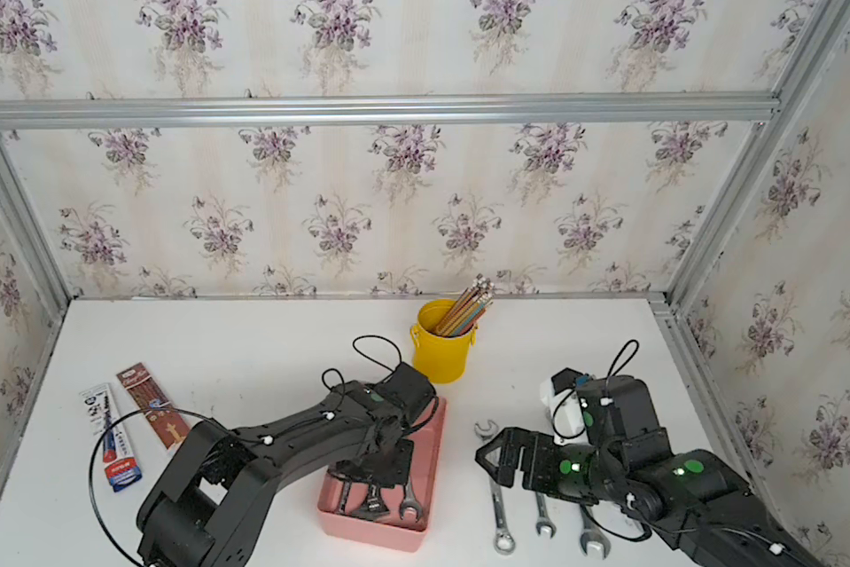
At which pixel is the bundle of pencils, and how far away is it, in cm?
(473, 297), 101.0 cm
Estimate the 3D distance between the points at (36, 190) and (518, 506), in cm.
92.4
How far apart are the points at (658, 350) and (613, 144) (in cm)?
37.8
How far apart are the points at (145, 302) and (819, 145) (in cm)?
112.7
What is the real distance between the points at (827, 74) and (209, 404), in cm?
103.4
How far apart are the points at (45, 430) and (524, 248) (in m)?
0.889
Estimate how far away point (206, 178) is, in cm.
108.6
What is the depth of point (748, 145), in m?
1.022
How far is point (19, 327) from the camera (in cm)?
113.0
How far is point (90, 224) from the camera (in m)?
1.134
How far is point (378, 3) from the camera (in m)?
0.886
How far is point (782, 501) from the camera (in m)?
1.013
